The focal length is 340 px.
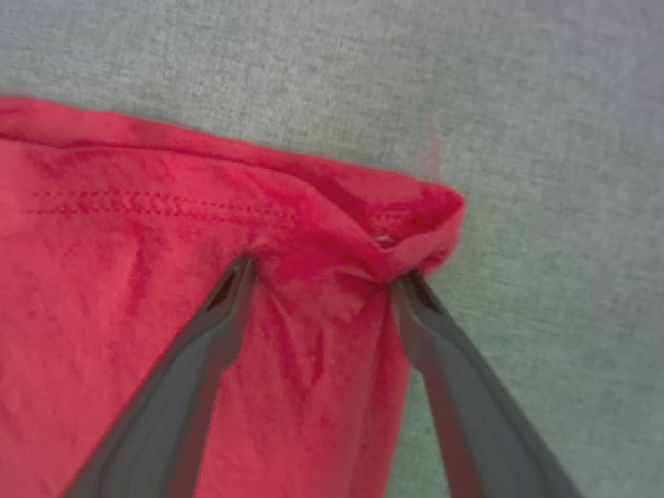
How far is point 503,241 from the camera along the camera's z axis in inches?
4.25

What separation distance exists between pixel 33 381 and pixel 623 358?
0.651 ft

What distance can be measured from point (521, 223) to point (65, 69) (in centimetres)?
15.8

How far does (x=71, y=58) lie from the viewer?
10.4 cm

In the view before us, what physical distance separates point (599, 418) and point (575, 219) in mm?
67

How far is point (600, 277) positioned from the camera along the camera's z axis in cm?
10.8

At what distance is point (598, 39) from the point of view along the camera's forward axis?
101mm

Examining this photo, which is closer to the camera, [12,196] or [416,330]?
[416,330]

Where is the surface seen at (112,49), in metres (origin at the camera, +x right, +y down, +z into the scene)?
(-0.072, -0.066, 0.104)

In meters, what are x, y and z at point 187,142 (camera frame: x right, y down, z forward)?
(-0.048, -0.036, 0.110)

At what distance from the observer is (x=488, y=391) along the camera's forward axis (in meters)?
0.065

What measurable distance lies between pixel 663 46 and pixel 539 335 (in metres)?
0.097

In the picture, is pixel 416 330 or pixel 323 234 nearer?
pixel 416 330

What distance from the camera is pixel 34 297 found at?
4.43 inches

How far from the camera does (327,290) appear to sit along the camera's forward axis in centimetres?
10.5

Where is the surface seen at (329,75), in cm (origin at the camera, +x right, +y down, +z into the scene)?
(-0.1, -5.4, 10.4)

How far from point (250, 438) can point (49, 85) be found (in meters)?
0.139

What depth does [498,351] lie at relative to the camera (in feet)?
0.363

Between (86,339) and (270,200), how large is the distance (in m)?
0.080

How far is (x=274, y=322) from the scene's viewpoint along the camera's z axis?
4.20 inches

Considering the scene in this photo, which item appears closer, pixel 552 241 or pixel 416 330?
pixel 416 330
